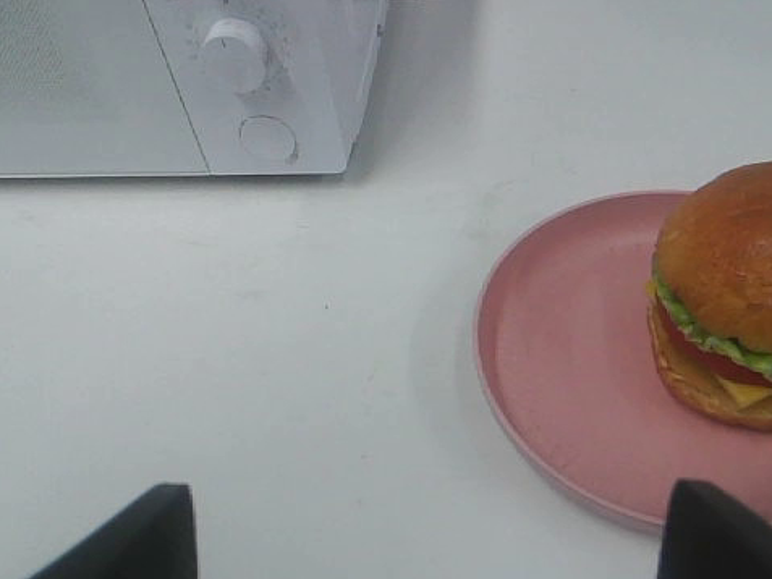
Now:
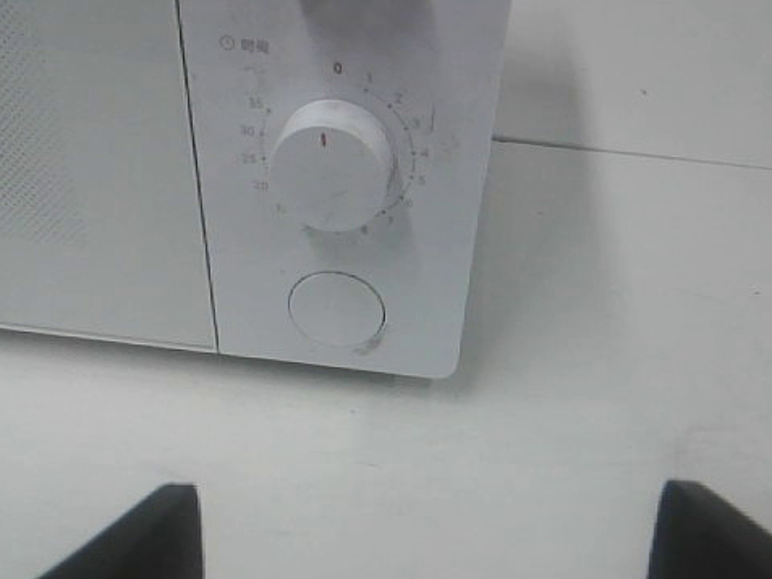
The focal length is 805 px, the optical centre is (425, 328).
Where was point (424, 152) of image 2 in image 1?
[285, 39]
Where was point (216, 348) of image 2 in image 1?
[208, 172]
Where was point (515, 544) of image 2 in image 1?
[380, 257]
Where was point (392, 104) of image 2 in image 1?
[259, 15]
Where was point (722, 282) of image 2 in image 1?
[553, 83]
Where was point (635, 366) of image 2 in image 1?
[475, 150]
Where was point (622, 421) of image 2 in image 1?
[458, 184]
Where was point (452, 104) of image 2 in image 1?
[291, 10]
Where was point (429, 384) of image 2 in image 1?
[340, 177]
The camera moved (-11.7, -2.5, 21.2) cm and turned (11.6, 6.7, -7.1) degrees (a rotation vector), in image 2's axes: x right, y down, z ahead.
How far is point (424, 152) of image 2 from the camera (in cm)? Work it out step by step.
In image 1: (285, 39)
Lens distortion: small
Corrected for the turn = (285, 39) rotated by (-11.6, -6.7, 7.1) degrees = (222, 188)
Shift in x = 222 - 424 = -202 px
Pixels from centre = 222 - 425 = -203 px
Depth = (focal length * move right - pixels from centre * move ahead) / shift = (805 * (-11.7) - (-203) * 21.2) / (-202) = (-9418.5 - (-4303.6)) / (-202) = -5114.9 / (-202) = 25.3 cm
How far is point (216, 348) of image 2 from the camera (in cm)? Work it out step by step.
In image 1: (208, 172)
Lens distortion: small
Corrected for the turn = (208, 172) rotated by (-11.6, -6.7, 7.1) degrees = (121, 302)
Shift in x = 121 - 216 = -95 px
Pixels from centre = 121 - 425 = -304 px
Depth = (focal length * move right - pixels from centre * move ahead) / shift = (805 * (-11.7) - (-304) * 21.2) / (-95) = (-9418.5 - (-6444.8)) / (-95) = -2973.7 / (-95) = 31.3 cm
